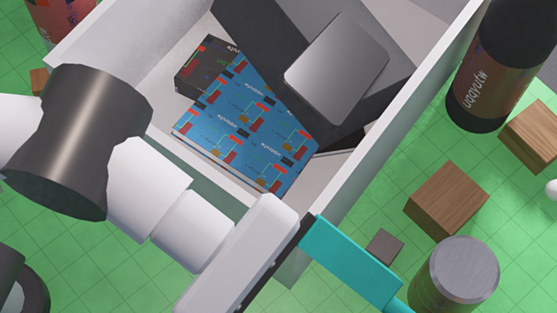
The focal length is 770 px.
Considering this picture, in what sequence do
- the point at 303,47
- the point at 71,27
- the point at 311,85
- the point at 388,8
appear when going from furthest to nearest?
1. the point at 388,8
2. the point at 71,27
3. the point at 303,47
4. the point at 311,85

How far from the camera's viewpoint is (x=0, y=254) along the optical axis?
2.250 feet

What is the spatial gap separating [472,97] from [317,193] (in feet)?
0.655

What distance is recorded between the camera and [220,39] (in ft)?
2.969

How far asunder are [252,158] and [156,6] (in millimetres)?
201

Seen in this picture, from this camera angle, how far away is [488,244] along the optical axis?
2.777 ft

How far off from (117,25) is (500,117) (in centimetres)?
43.2

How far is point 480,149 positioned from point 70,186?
57.5 cm

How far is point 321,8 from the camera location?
0.812 metres

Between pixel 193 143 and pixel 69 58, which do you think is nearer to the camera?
pixel 69 58

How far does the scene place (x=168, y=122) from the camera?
0.892 metres

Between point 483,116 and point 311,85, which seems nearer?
point 311,85

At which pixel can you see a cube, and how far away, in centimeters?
[384,247], 81.0 centimeters

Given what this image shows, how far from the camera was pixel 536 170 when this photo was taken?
872 millimetres

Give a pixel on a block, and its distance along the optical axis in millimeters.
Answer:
(532, 136), 860 millimeters

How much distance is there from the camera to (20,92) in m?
0.906

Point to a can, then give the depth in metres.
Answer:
(455, 277), 0.705 metres

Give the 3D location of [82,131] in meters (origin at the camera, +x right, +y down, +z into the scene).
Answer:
(-0.115, -0.014, 0.451)

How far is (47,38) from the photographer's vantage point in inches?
34.78

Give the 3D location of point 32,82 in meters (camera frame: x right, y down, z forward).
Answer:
(-0.281, -0.084, 0.878)
